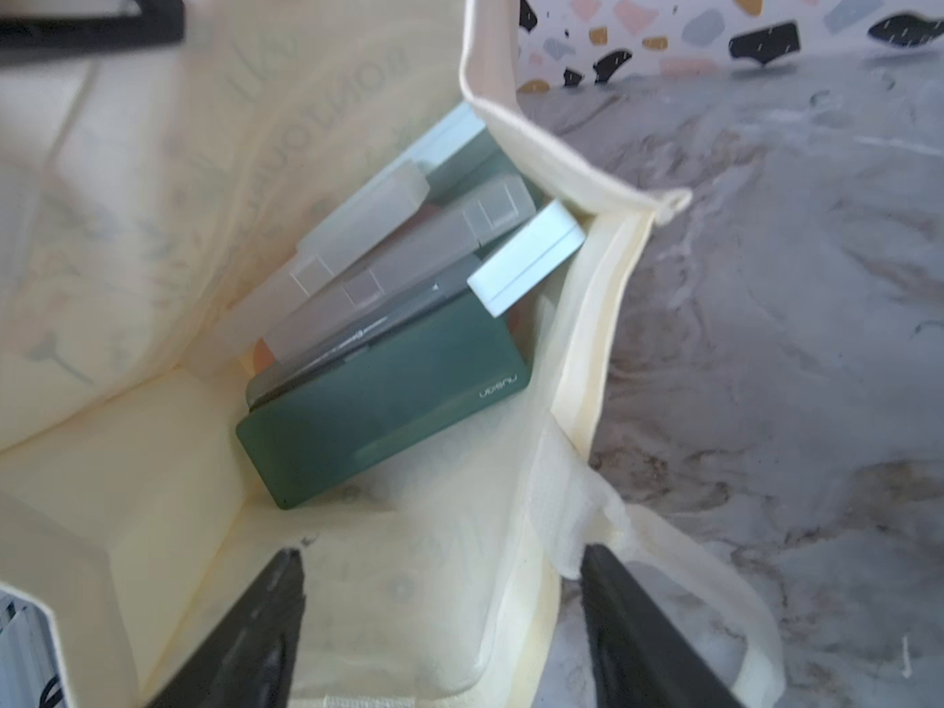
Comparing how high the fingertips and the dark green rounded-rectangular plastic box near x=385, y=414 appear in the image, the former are lower.
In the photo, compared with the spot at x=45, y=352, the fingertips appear lower.
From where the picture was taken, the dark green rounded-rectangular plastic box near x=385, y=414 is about 0.281 meters away.
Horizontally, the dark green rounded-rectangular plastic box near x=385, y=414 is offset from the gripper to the left.
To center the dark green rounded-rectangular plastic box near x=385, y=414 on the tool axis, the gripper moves 0.037 meters left and 0.090 meters down.
